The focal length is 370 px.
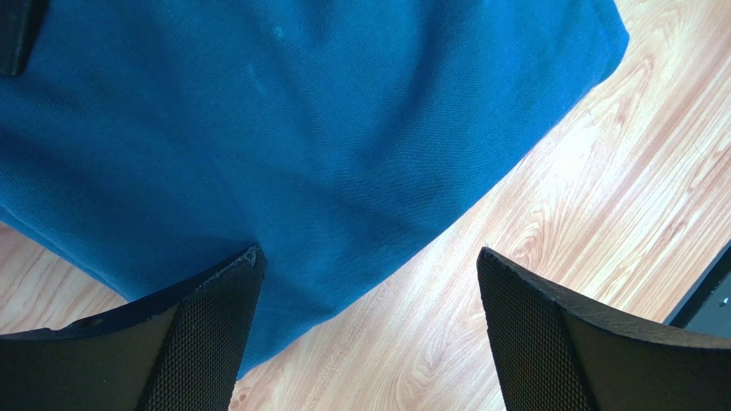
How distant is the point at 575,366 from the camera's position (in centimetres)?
7.7

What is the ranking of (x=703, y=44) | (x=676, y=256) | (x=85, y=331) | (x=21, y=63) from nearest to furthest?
(x=85, y=331) → (x=21, y=63) → (x=703, y=44) → (x=676, y=256)

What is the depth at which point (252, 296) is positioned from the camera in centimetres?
13.6

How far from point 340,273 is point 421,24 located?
0.342 feet

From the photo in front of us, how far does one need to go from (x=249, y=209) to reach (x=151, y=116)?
0.045 metres

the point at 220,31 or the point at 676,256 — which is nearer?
the point at 220,31

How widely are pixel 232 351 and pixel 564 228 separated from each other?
0.586 ft

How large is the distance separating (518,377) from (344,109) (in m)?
0.106

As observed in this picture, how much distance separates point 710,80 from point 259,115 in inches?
9.20

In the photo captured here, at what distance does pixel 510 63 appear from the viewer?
0.147 meters

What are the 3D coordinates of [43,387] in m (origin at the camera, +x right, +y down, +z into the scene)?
(-0.047, 0.026, 0.053)

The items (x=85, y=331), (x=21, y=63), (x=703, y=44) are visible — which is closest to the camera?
(x=85, y=331)

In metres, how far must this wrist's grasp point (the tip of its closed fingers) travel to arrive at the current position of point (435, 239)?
0.045

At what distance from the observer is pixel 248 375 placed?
17.7cm

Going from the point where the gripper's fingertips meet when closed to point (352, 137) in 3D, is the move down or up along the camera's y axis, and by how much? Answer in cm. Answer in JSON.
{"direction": "up", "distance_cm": 4.6}

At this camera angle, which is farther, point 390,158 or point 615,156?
point 615,156

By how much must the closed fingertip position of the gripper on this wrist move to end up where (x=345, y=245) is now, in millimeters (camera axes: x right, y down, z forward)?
(-10, -4, 9)

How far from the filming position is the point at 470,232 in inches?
7.30

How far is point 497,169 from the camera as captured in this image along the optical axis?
0.162m

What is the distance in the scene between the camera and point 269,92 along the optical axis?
0.128m

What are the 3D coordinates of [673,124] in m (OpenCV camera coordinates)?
(0.166, -0.047, 0.201)

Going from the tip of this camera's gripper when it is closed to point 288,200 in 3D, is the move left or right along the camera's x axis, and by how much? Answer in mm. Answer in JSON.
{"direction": "left", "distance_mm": 31}

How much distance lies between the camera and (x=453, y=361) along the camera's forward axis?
0.218 metres

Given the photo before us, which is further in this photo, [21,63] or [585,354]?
[21,63]

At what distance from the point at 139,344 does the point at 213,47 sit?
0.298 ft

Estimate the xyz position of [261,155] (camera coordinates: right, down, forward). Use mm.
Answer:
(-40, -20, 135)

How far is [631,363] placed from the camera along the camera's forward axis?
61 millimetres
